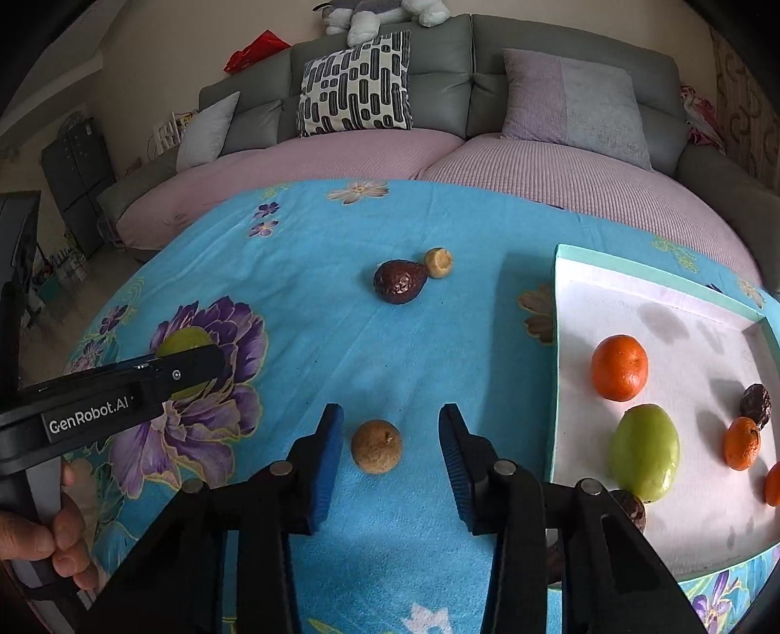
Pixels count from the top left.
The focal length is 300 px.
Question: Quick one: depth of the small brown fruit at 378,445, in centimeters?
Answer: 13.2 centimeters

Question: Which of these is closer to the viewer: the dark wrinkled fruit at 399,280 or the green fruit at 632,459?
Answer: The green fruit

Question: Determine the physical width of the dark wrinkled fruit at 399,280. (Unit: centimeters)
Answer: 3.4 centimeters

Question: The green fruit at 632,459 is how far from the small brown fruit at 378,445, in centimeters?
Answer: 12.2 centimeters

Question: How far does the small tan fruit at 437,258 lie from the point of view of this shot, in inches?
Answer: 9.0 inches

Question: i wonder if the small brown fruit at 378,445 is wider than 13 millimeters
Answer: Yes

